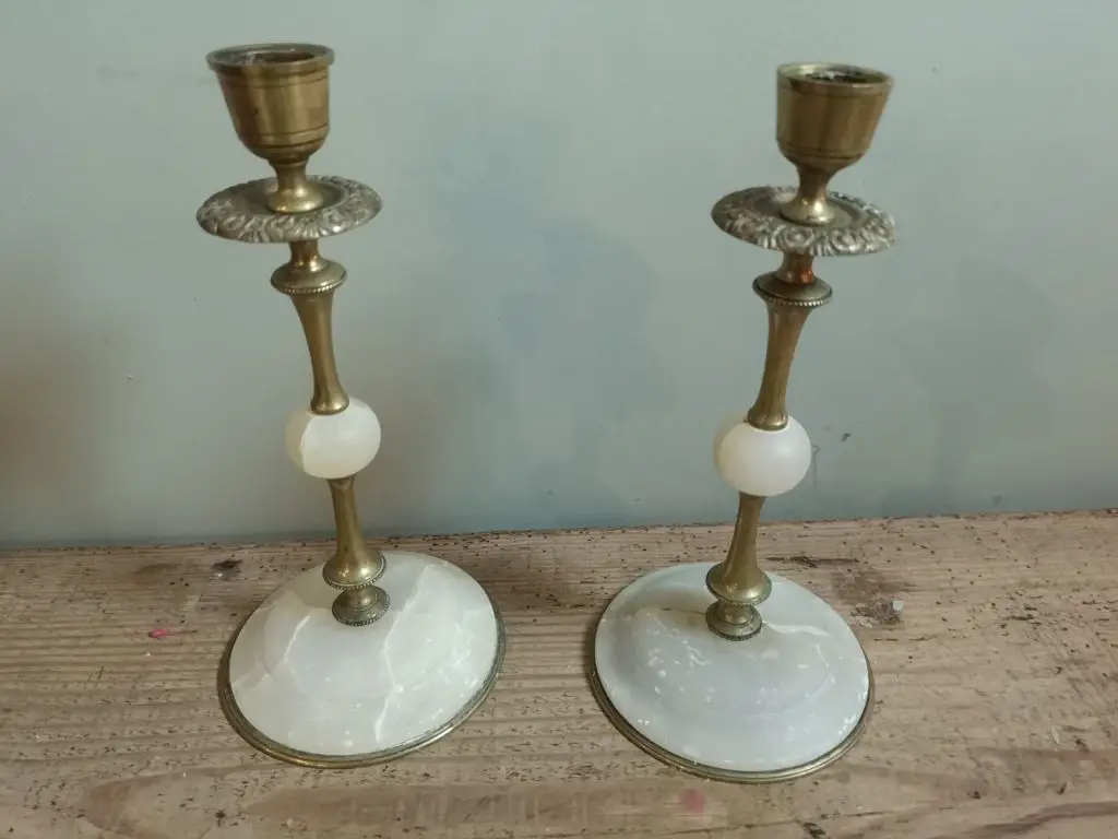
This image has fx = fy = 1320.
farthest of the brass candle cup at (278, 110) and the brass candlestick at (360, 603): The brass candlestick
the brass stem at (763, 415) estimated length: 13.4 cm
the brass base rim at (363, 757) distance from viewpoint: 46.3 cm
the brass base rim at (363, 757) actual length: 9.4 cm
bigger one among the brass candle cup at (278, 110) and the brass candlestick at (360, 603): The brass candlestick
